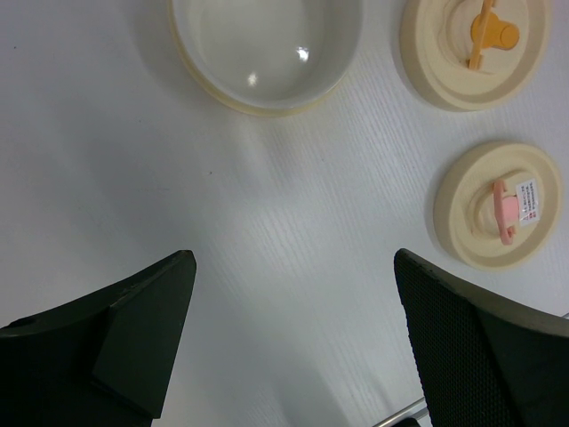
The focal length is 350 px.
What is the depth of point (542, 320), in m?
0.074
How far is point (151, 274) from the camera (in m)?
0.112
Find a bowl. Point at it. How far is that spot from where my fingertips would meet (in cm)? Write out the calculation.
Where the fingertips would meet: at (291, 258), depth ≈ 14.9 cm
Bowl: at (268, 57), depth ≈ 24.0 cm
Forward = object depth − fingertip depth = 24.0 − 14.9 = 9.1 cm
Right of the fingertips ≈ -1.5 cm
Down from the fingertips ≈ -12.8 cm
Straight-line distance = √(forward² + right² + down²) = √(9.1² + (-1.5)² + (-12.8)²) = 15.8 cm
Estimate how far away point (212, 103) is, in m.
0.246
